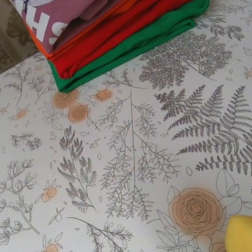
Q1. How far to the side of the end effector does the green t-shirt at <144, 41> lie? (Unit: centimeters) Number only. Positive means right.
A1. 6.9

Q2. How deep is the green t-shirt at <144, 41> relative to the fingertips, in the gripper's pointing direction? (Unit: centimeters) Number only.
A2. 28.9

